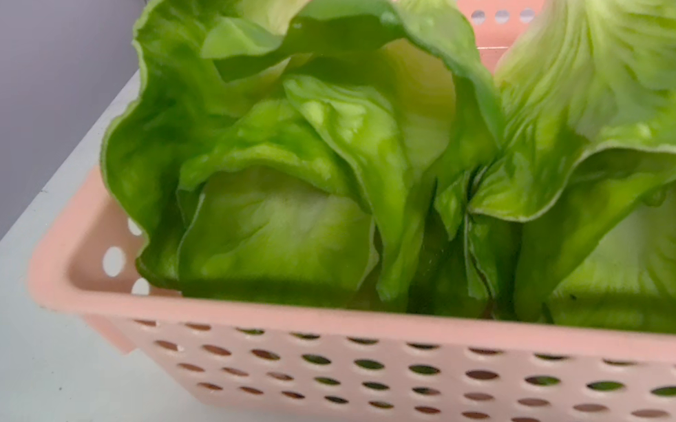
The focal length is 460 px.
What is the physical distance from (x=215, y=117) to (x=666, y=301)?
130 mm

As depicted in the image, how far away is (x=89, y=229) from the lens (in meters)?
0.134

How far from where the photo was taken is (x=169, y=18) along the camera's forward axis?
0.126 metres

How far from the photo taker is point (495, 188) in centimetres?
11.6

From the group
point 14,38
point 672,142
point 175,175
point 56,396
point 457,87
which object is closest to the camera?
point 672,142

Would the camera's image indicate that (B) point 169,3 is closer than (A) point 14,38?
Yes

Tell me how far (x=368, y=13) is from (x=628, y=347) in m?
0.086

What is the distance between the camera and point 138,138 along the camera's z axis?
13.0 centimetres

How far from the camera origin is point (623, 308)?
0.374ft

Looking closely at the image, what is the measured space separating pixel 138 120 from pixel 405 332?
8.8cm

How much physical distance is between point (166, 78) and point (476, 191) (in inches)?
3.40

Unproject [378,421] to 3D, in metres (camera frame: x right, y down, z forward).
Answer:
(0.015, 0.069, 0.158)

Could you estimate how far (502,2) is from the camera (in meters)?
0.282

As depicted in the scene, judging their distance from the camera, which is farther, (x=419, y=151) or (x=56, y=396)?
(x=56, y=396)

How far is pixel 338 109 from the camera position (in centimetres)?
11.5

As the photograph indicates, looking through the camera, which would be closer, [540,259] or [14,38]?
[540,259]

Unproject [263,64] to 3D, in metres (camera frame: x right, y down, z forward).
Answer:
(-0.018, -0.034, 0.118)

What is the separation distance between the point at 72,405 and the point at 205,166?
0.126 m

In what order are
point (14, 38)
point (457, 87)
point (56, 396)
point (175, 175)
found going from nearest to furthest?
point (457, 87) < point (175, 175) < point (56, 396) < point (14, 38)

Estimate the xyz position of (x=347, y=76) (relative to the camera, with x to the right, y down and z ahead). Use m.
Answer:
(0.003, -0.032, 0.120)

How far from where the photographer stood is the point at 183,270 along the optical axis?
0.465ft

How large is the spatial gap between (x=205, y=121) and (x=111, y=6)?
1.030 feet

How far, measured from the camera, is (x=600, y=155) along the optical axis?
102 millimetres
